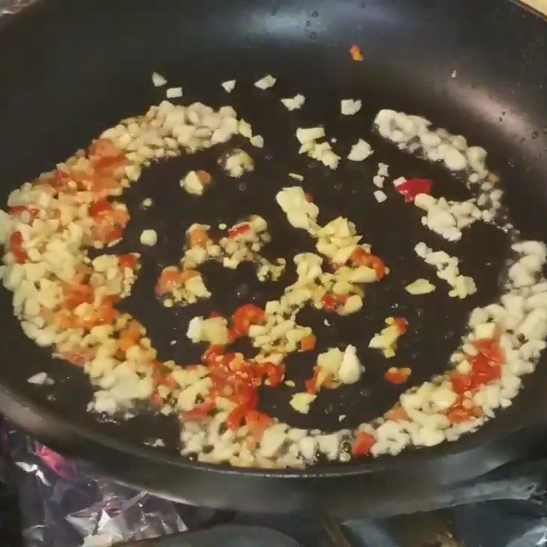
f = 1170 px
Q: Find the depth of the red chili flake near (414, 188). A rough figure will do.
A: Maybe 19in.
